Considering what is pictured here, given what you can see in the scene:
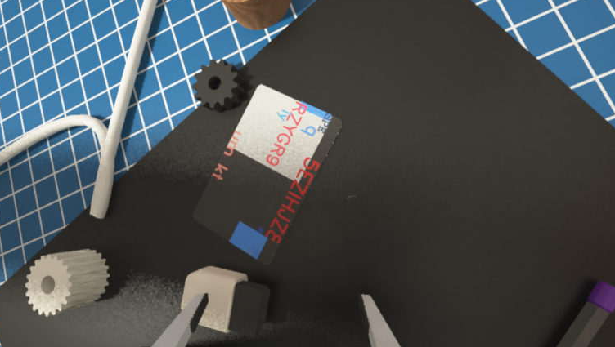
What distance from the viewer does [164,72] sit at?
19.1 centimetres

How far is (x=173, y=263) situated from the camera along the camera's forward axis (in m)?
0.172

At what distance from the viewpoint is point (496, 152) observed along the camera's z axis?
0.139 m

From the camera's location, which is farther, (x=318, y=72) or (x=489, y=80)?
(x=318, y=72)

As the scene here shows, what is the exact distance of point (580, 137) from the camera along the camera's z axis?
0.131 m

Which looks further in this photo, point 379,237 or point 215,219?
point 215,219

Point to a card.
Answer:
(267,171)

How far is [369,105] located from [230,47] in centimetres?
9.1

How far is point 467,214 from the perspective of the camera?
138 millimetres

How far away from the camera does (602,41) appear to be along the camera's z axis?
0.443ft

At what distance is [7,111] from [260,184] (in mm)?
207

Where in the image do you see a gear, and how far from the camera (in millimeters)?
(212, 82), 174 millimeters

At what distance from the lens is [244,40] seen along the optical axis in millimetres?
180

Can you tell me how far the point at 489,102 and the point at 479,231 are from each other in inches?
2.38

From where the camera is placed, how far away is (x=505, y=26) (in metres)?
0.146

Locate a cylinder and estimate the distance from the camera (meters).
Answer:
(255, 2), 0.156 meters

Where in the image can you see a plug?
(228,300)

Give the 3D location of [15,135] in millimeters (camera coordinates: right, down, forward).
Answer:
(-207, -27, 217)

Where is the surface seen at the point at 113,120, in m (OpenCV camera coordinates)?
(-0.119, -0.032, 0.186)

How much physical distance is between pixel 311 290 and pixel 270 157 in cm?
7.2

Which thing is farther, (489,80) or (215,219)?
(215,219)
